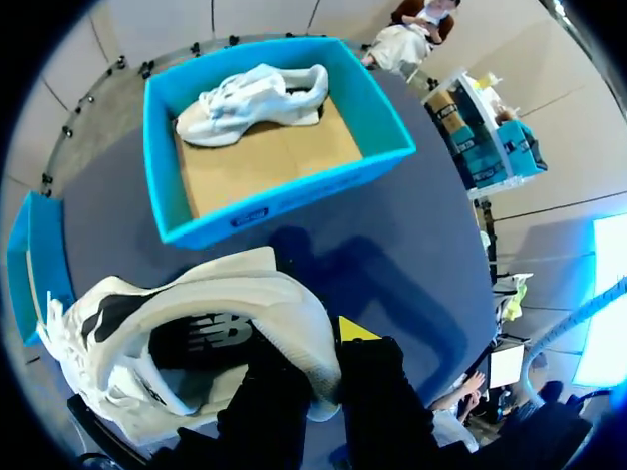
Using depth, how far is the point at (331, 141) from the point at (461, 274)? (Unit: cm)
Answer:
Close to 47 centimetres.
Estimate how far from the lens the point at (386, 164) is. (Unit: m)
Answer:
Somewhere near 0.31 metres.
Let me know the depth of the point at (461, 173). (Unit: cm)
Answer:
I'd estimate 115 centimetres.
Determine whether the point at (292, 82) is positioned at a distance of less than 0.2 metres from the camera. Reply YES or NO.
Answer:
NO.
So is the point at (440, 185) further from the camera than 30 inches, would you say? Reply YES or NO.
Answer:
NO.
